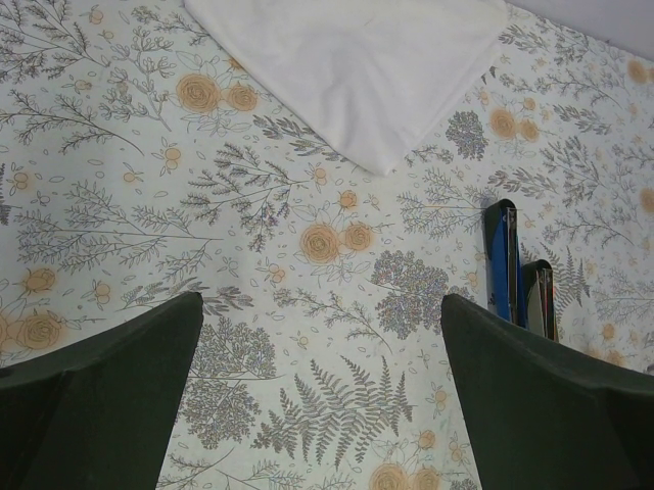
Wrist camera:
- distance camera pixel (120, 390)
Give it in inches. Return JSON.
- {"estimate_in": 3.6}
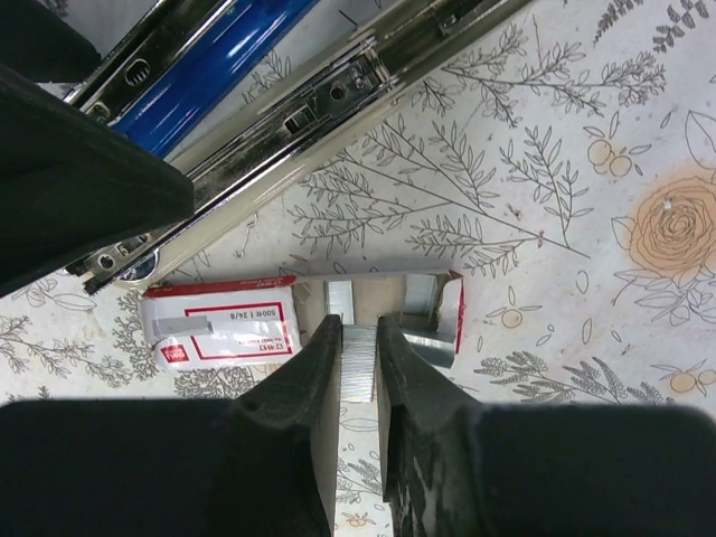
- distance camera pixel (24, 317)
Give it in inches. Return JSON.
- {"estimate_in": 8.2}
